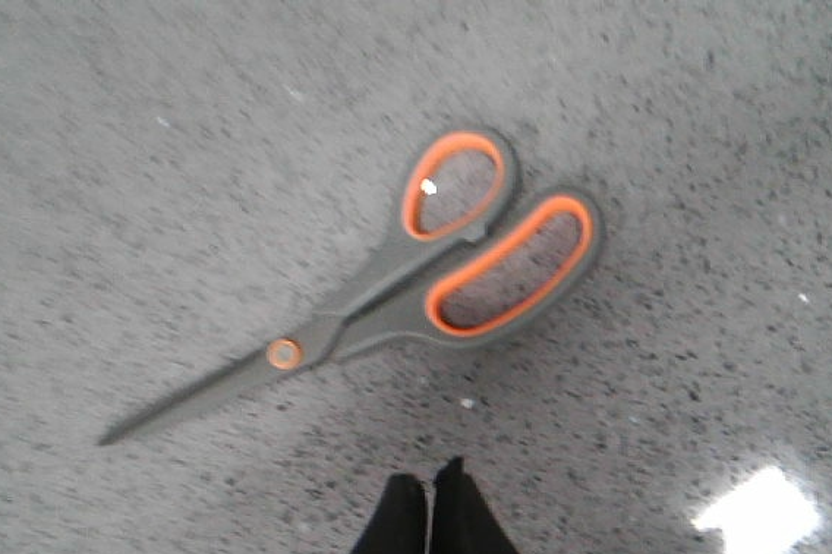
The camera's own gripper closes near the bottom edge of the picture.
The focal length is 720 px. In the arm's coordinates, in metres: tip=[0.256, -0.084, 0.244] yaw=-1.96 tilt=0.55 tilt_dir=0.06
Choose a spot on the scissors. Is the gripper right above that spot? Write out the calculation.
Scissors: pixel (402, 290)
Where the gripper would land: (518, 475)
Error right in the picture ≈ -0.042 m
Error up in the picture ≈ 0.063 m
Picture right, in the arm's axes = (cos(yaw), sin(yaw)) = (cos(-1.96), sin(-1.96)) = (-0.379, -0.925)
Picture up, in the arm's axes = (-sin(yaw), cos(yaw)) = (0.925, -0.379)
Move = error right * picture right + error up * picture up = -0.042 * (-0.379, -0.925) + 0.063 * (0.925, -0.379) = (0.074, 0.015) m
Goal = tip + move = (0.256, -0.084) + (0.074, 0.015) = (0.330, -0.069) m
Distance to move = sqrt(0.074^2 + 0.015^2) = 0.076 m
Lined up (within 0.02 m)? 0.076 >= 0.02, so no
